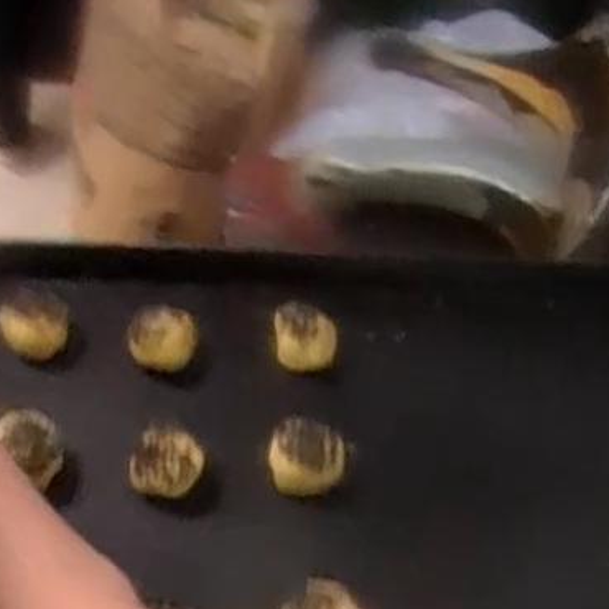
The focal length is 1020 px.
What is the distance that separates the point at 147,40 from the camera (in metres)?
1.240

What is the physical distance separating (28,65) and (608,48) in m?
0.946

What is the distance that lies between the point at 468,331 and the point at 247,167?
24.39 inches

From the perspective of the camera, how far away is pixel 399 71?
43.75 inches

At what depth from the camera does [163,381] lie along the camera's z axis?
616 millimetres

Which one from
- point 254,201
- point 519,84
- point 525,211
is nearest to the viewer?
point 519,84

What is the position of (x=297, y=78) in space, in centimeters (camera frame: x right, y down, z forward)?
(-0.9, -26.3, 118.5)

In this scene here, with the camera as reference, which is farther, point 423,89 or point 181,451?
point 423,89

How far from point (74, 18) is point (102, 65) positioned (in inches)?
4.97

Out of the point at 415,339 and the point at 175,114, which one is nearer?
the point at 415,339

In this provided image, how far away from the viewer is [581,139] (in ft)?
3.372

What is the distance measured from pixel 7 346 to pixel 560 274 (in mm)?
360

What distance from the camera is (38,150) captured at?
65.65 inches

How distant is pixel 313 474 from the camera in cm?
57.9

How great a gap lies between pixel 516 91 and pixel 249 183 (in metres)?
0.357

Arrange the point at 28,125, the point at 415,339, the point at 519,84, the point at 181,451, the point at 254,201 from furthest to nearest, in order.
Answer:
the point at 28,125 > the point at 254,201 > the point at 519,84 > the point at 415,339 > the point at 181,451

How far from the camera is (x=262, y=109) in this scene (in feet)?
3.946

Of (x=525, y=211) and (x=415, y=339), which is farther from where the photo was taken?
(x=525, y=211)

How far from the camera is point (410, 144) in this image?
1.165m

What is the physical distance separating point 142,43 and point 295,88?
0.209 meters

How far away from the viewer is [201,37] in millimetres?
1206

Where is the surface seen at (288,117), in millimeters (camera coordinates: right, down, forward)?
(-19, -221, 1202)

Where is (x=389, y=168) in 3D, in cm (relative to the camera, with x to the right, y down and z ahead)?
(9.8, -15.9, 119.8)
